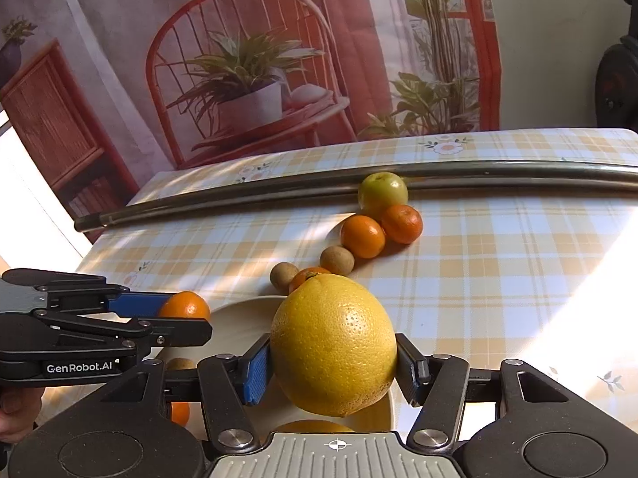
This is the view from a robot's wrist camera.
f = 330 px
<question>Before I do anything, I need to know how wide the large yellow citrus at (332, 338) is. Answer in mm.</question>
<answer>48 millimeters.</answer>
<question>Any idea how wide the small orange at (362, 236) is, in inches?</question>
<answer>1.6 inches.</answer>
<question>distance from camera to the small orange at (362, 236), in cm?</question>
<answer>27.2 centimeters.</answer>
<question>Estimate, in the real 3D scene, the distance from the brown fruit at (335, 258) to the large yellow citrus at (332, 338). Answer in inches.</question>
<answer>6.3 inches.</answer>
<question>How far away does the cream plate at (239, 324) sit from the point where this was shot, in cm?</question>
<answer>25.4 centimeters.</answer>
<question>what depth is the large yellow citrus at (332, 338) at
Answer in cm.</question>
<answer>11.1 centimeters.</answer>
